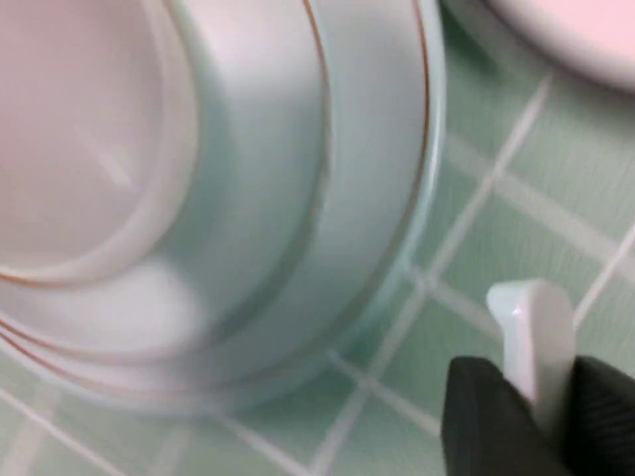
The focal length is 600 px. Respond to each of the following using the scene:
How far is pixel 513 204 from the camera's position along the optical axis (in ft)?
0.66

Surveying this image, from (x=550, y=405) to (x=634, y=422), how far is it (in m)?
0.01

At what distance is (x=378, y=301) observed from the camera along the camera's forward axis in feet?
0.69

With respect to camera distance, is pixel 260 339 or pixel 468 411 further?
pixel 260 339

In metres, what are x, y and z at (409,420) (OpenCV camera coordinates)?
(0.033, 0.065, 0.212)

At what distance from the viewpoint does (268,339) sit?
0.654 ft

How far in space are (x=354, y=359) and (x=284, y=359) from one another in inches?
1.10

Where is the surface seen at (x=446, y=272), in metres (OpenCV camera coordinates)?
(0.044, 0.012, 0.206)

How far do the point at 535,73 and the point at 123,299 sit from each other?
0.508 feet

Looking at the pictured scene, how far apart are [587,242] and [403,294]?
6.2 centimetres

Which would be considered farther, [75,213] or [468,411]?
[75,213]

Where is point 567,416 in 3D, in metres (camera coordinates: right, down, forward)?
(0.045, 0.032, 0.110)

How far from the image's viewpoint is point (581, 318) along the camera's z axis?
0.671 feet

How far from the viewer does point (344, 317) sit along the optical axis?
19.7 cm

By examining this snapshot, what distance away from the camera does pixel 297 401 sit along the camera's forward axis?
21.5cm

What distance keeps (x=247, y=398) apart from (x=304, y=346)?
35 mm

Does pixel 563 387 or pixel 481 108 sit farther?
pixel 481 108

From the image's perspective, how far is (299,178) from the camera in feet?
0.65

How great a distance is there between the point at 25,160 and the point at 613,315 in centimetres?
20.5

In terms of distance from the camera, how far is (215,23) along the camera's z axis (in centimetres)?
18.9

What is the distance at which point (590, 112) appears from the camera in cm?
19.5
